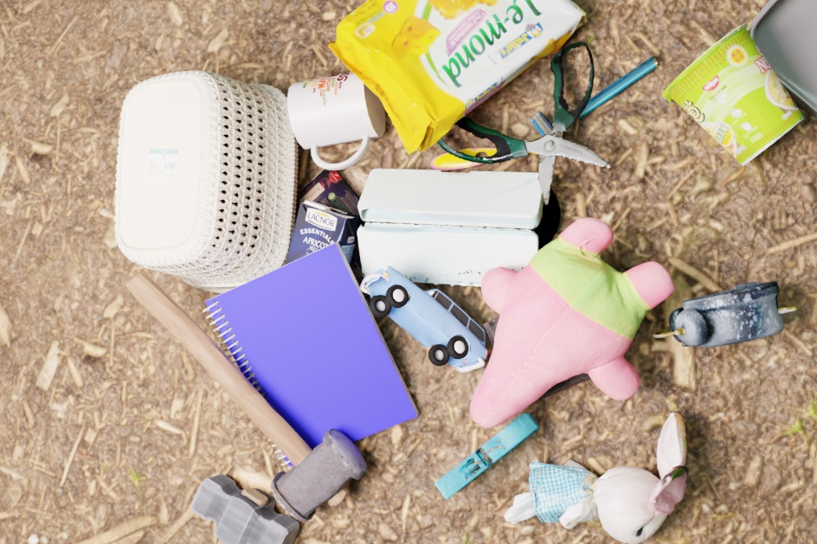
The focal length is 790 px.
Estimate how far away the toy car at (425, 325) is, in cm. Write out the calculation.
Endpoints: (372, 273), (483, 366)
Actual size ≈ 15.3 cm
Size in the image = √((483 - 372)² + (366 - 273)²) = 145 px
Depth = focal length × actual size / size in the image = 790 × 15.3 / 145 = 83.4 cm
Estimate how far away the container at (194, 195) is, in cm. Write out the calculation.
Endpoints: (208, 72), (208, 291)
Actual size ≈ 24.6 cm
Size in the image = 291 - 72 = 219 px
Depth = focal length × actual size / size in the image = 790 × 24.6 / 219 = 88.7 cm
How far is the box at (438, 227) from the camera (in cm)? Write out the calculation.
Endpoints: (357, 231), (538, 235)
Actual size ≈ 19.5 cm
Size in the image = √((538 - 357)² + (235 - 231)²) = 181 px
Depth = focal length × actual size / size in the image = 790 × 19.5 / 181 = 85.1 cm
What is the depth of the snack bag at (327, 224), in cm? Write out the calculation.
Endpoints: (340, 171), (286, 262)
Actual size ≈ 12.1 cm
Size in the image = √((340 - 286)² + (262 - 171)²) = 106 px
Depth = focal length × actual size / size in the image = 790 × 12.1 / 106 = 90.2 cm
